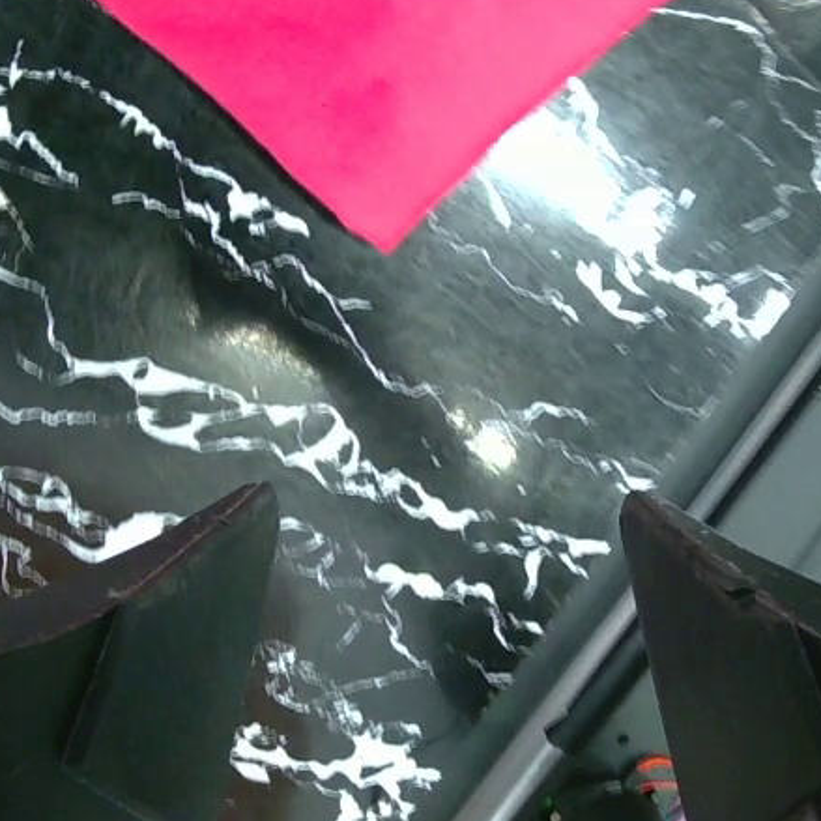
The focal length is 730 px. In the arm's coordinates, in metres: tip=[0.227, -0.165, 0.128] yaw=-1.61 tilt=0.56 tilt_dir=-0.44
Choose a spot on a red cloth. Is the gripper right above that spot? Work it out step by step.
Red cloth: at (374, 70)
Going straight down, the gripper lands at: (372, 350)
Error right in the picture ≈ 0.000 m
Error up in the picture ≈ 0.089 m
Picture right, in the arm's axes = (cos(yaw), sin(yaw)) = (cos(-1.61), sin(-1.61)) = (-0.039, -0.999)
Picture up, in the arm's axes = (-sin(yaw), cos(yaw)) = (0.999, -0.039)
Move = error right × picture right + error up × picture up = 0.000 × (-0.039, -0.999) + 0.089 × (0.999, -0.039) = (0.089, -0.003) m
Goal = tip + move = (0.227, -0.165) + (0.089, -0.003) = (0.316, -0.168) m
Distance to move = √(0.089² + (-0.003)²) = 0.089 m
Lined up (within 0.02 m)? 0.089 ≥ 0.02, so no
